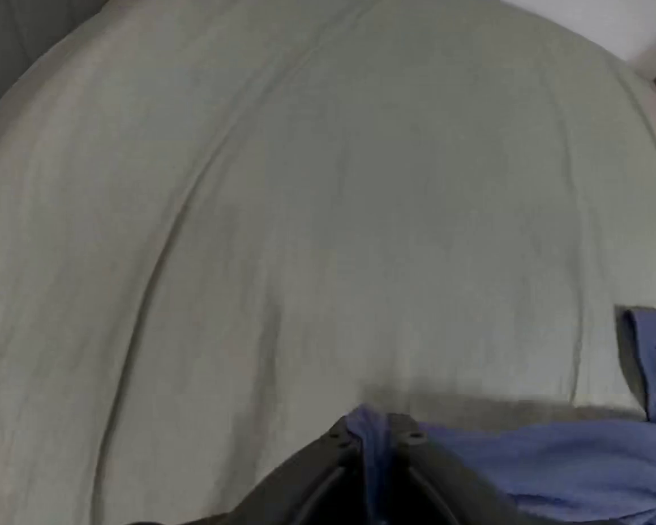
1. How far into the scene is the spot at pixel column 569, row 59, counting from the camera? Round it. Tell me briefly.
Estimated at 0.37 meters.
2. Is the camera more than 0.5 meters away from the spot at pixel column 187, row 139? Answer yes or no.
no
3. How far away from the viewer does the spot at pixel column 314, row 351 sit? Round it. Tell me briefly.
0.16 meters or so.
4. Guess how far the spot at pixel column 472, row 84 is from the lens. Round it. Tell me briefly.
About 0.28 meters from the camera.
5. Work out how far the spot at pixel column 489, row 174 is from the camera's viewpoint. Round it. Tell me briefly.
About 0.22 meters.
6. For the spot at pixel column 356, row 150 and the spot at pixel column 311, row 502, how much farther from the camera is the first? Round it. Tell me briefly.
0.16 meters behind.
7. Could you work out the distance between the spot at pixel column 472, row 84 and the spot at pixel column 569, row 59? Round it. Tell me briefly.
roughly 0.32 meters
